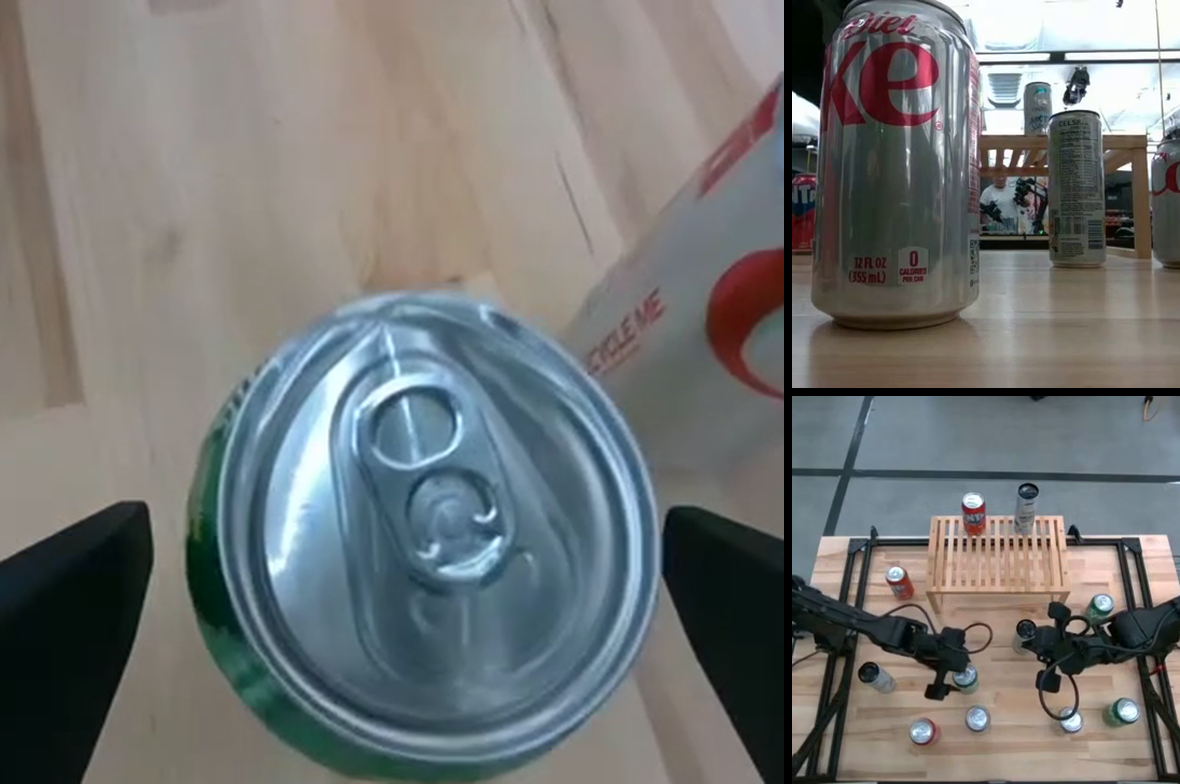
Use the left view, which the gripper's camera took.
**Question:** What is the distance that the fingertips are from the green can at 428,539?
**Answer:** 2.9 cm

